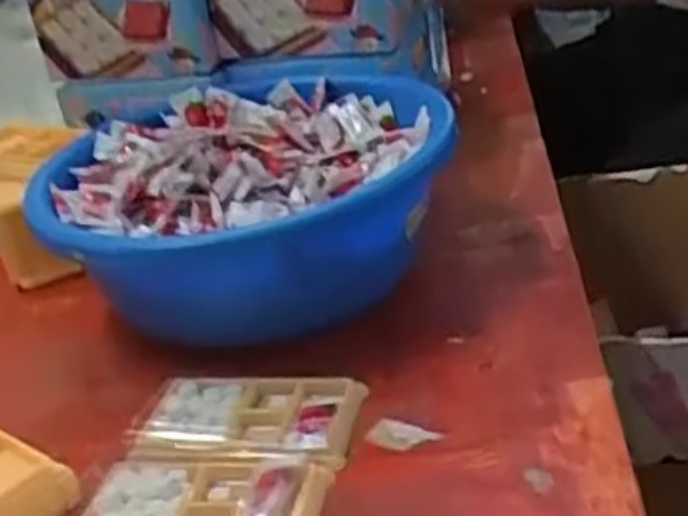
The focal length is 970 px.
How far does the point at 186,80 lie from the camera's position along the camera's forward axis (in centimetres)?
89.2

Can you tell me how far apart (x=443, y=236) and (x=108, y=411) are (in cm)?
30.1

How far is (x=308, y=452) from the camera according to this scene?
57.4 centimetres

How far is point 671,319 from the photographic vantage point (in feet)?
3.848

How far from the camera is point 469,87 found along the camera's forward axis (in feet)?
3.716

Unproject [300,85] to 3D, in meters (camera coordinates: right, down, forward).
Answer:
(-0.039, -0.154, 0.866)

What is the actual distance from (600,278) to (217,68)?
52.3cm

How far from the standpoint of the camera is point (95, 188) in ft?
2.469

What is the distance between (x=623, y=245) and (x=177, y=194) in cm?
58.4

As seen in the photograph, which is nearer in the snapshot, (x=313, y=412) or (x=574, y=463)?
(x=574, y=463)

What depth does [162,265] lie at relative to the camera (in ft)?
2.088

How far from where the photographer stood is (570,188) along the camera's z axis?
1.096m

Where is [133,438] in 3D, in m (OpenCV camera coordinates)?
(-0.130, 0.112, 0.604)

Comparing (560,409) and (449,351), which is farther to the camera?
(449,351)

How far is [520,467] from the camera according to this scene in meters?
0.546

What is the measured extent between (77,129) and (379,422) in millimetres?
445

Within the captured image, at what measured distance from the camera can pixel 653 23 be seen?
4.034 ft

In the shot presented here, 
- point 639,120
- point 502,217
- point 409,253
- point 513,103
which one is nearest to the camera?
point 409,253

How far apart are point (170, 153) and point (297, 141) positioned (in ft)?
0.350

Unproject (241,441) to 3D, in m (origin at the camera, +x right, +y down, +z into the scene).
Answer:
(-0.063, 0.112, 0.594)

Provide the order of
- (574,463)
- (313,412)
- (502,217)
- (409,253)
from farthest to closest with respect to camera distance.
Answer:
(502,217)
(409,253)
(313,412)
(574,463)

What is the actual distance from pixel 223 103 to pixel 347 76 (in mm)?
110

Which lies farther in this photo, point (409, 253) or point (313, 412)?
point (409, 253)
